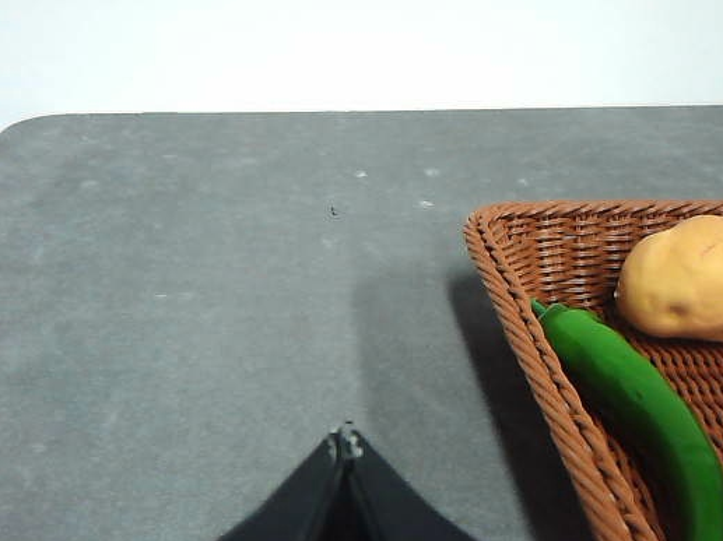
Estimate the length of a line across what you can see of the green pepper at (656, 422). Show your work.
Physical span ~ 3.0 cm
Opposite edges: (622, 442), (687, 405)
Span in pixels = sqrt((687 - 622)**2 + (442 - 405)**2) = 75 px
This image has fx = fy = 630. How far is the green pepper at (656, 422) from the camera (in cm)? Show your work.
Depth = focal length * physical span / span in pixels = 630 * 3.0 / 75 = 25.2 cm
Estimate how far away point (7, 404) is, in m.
0.311
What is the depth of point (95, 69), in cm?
66.9
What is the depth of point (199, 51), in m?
0.666
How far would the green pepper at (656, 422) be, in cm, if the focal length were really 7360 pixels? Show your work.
Depth = focal length * physical span / span in pixels = 7360 * 3.0 / 75 = 294.4 cm
